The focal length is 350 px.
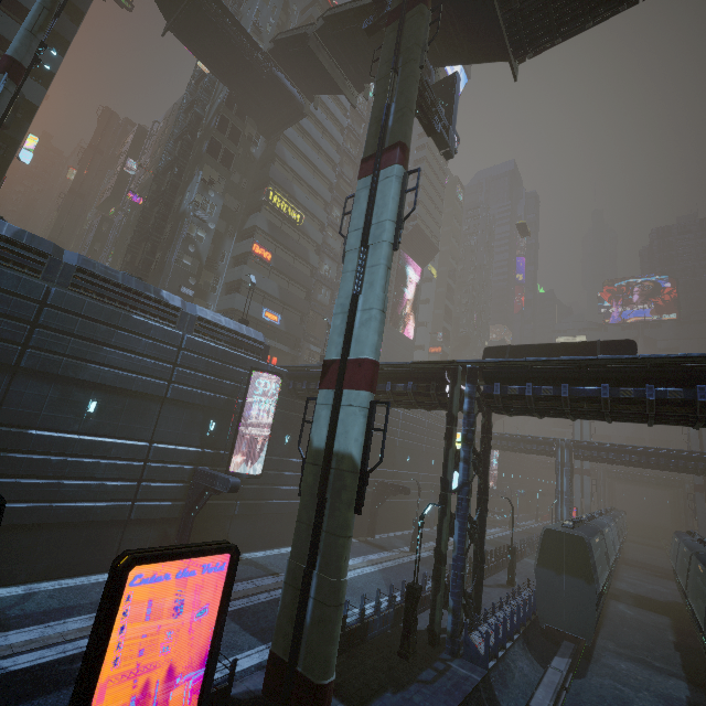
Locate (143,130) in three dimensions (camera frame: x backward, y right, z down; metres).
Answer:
(-50.12, -29.68, -31.56)

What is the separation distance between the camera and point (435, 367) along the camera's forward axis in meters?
18.9

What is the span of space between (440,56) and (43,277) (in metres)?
25.6

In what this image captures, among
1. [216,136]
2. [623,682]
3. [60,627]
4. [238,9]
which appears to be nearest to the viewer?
[60,627]

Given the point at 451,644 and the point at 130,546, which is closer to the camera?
the point at 451,644

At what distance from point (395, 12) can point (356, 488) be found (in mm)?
21696

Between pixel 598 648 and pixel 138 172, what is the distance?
6456 cm

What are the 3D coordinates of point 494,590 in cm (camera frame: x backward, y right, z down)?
(-2289, 919, 1542)

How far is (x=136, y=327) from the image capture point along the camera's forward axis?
17672mm

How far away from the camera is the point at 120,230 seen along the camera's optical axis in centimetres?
4331

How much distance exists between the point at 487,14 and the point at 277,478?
29.3 meters

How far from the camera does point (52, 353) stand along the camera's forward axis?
50.0 feet

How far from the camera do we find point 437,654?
14086 millimetres

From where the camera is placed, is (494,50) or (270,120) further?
(270,120)

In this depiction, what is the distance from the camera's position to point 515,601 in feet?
63.9

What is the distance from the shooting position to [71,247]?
61.4 metres

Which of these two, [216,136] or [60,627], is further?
[216,136]

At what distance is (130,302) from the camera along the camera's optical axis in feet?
58.8

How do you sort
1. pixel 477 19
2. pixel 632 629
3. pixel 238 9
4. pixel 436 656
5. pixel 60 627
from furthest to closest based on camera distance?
pixel 238 9, pixel 632 629, pixel 477 19, pixel 436 656, pixel 60 627

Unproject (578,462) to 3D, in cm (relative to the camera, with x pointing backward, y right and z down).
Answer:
(-5716, 3653, 1777)

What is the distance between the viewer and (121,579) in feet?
19.4

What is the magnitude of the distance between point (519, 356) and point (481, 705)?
1610 cm

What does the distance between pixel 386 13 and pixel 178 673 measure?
30.7 metres
